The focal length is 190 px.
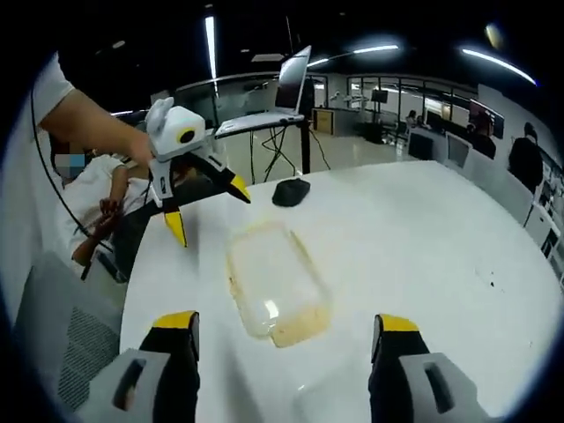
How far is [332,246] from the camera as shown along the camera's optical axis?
0.281 meters

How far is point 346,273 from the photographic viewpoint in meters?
0.238

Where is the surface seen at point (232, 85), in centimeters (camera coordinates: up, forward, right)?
(413.0, 417.1, -149.8)

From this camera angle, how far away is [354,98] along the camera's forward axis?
3986 millimetres

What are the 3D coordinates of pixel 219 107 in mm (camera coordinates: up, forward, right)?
(3504, 4468, -1875)

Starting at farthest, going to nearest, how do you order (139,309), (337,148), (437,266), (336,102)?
1. (336,102)
2. (337,148)
3. (437,266)
4. (139,309)

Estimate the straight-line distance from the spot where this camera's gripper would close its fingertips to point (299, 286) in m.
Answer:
0.103

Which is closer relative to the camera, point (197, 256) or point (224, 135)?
point (197, 256)

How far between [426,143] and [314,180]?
145.90 inches

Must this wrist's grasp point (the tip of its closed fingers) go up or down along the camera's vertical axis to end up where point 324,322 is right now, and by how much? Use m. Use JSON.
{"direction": "down", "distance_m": 0.055}

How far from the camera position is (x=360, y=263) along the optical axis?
0.248m

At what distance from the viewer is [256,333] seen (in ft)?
0.592

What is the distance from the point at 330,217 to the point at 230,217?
0.195 m

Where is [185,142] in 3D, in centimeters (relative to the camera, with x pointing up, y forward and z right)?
(11.3, 20.9, -13.3)

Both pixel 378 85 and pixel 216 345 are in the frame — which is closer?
pixel 216 345

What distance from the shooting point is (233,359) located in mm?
155

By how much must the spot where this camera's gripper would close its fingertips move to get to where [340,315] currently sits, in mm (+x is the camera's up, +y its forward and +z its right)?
(-50, 62, 55)

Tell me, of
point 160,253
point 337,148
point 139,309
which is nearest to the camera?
point 139,309

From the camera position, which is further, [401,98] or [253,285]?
[401,98]

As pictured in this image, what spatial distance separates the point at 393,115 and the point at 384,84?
101.2 centimetres

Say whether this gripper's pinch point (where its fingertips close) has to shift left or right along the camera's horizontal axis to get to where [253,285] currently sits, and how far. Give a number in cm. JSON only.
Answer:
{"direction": "left", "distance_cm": 5.0}

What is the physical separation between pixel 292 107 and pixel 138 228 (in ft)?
2.272

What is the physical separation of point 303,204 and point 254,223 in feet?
0.360

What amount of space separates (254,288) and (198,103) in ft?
19.912

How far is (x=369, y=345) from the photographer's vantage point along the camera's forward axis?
0.155 m

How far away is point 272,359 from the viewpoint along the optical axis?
15.6cm

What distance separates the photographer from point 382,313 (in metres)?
0.183
